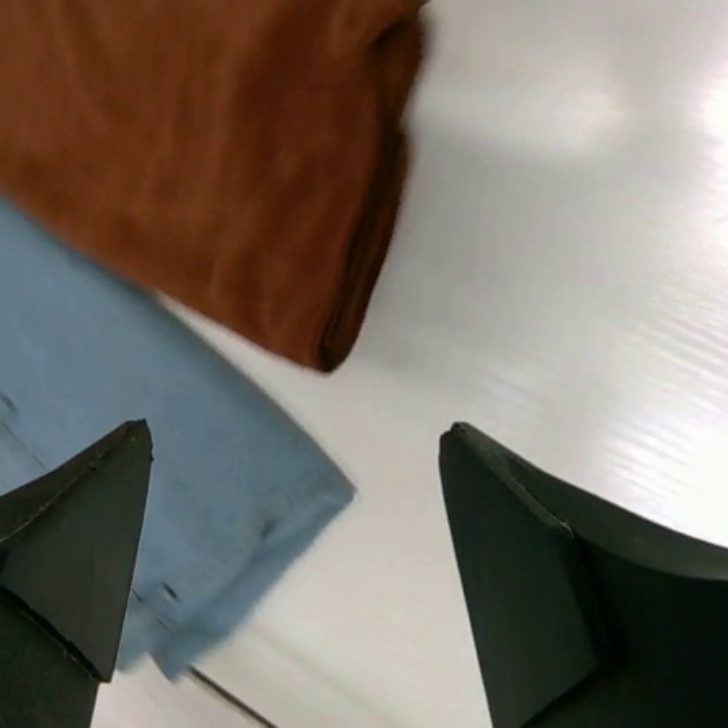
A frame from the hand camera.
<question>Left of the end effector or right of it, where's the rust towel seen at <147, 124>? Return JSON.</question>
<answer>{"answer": "left"}</answer>
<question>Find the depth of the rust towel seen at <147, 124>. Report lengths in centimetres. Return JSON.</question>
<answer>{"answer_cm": 28.7}</answer>
